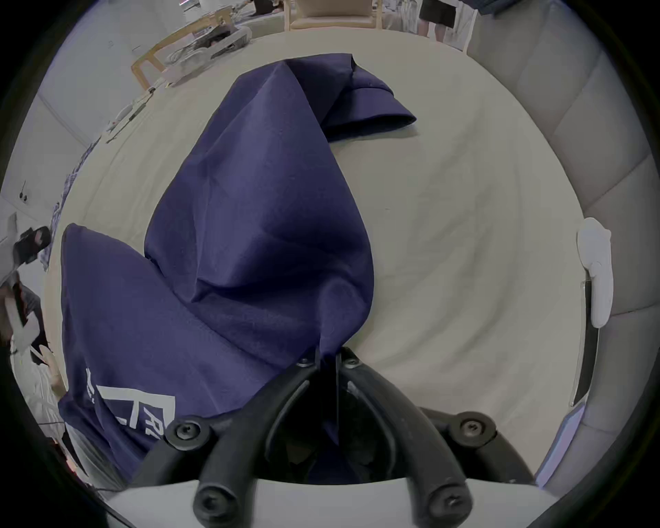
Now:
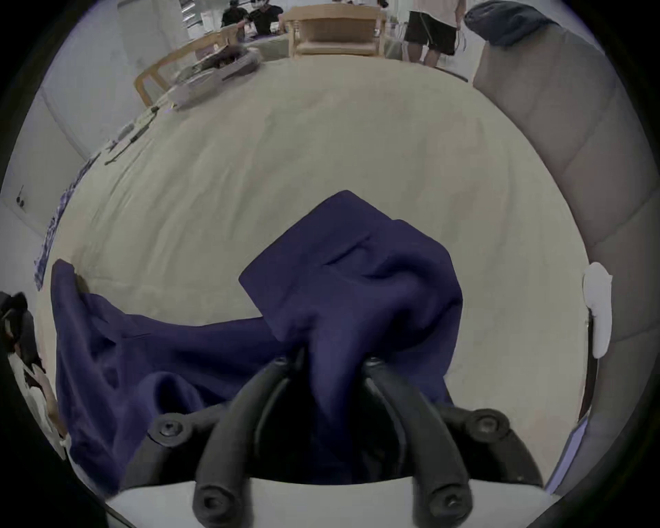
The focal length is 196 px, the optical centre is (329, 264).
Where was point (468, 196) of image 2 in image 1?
[426, 120]
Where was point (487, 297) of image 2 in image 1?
[441, 223]
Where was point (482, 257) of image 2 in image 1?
[437, 176]
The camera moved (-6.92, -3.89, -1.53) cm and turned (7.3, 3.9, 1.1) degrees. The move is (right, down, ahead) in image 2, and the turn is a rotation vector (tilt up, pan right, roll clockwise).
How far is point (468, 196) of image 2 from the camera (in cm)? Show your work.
In image 1: (426, 120)
Lens distortion: too large to triangulate
Depth ≈ 16.0 cm
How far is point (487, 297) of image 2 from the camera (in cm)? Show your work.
In image 1: (441, 223)
Lens distortion: too large to triangulate
Depth ≈ 12.4 cm
